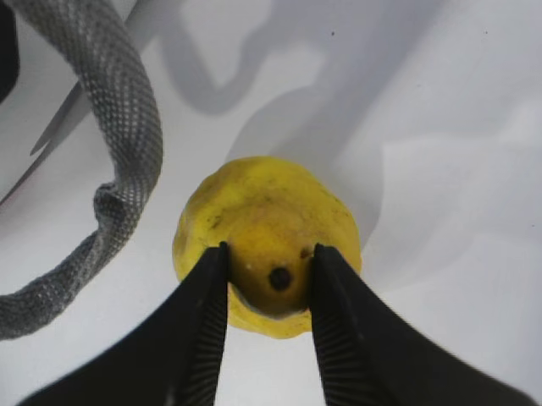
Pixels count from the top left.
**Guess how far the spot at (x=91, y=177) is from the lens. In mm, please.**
220 mm

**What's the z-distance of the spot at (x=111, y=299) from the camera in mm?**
224 mm

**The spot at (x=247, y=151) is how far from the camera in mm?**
210 mm

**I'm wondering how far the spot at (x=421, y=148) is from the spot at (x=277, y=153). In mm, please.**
68 mm

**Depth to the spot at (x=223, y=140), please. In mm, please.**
213 mm

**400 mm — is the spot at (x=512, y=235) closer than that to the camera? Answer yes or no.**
yes

